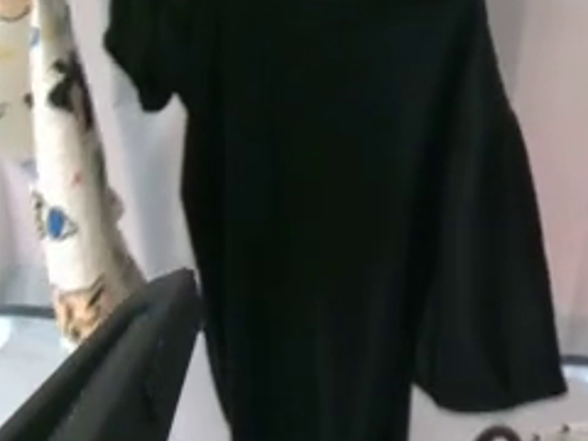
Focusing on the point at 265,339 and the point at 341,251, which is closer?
the point at 341,251

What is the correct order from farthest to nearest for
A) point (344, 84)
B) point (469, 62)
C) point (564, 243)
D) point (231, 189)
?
point (564, 243) > point (231, 189) > point (344, 84) > point (469, 62)

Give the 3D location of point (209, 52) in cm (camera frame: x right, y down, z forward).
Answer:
(-5.7, -11.7, 60.0)

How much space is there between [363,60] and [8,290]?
138.9 centimetres

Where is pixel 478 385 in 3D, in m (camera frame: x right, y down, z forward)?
(0.113, 0.102, 0.476)

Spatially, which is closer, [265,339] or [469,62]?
[469,62]

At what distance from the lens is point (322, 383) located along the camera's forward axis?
58.2cm

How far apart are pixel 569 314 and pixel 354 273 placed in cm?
112.9

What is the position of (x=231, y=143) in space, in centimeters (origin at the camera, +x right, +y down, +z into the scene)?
(-4.2, -5.3, 58.8)

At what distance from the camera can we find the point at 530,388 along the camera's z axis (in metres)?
0.47

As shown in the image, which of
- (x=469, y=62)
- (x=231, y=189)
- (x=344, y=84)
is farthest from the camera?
(x=231, y=189)

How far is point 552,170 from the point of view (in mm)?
1361

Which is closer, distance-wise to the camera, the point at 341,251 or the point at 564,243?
the point at 341,251

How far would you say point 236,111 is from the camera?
57.9 cm

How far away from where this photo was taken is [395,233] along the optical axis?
1.558 feet

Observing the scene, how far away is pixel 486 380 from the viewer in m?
0.47

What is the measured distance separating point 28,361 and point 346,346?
118.4cm

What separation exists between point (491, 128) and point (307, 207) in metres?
0.15

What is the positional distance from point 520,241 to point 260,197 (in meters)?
0.20

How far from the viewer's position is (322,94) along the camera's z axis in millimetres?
504

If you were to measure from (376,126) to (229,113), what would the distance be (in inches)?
5.89

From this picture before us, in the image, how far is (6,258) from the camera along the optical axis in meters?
1.68

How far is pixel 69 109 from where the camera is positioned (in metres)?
0.47
